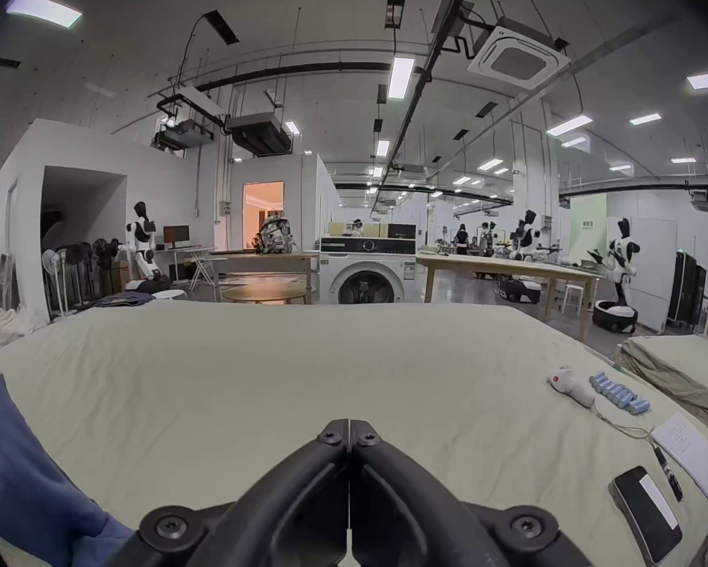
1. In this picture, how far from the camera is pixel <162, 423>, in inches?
11.5
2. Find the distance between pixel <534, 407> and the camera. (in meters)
0.352
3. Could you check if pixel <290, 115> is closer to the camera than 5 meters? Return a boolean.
false
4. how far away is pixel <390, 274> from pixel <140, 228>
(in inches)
145.1
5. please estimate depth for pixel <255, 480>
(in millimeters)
231
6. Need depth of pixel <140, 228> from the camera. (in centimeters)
288.5
